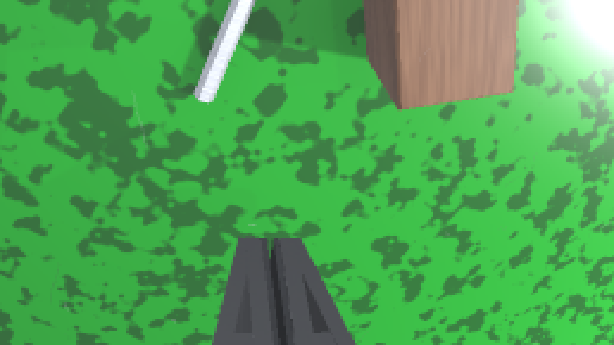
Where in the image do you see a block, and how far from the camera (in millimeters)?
(439,24), 136 millimeters

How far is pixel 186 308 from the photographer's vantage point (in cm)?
22.7

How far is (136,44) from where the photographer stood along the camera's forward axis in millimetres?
160

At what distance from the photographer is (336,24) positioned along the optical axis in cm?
16.8

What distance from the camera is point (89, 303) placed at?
8.58 inches

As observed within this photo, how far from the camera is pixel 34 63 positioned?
157 mm
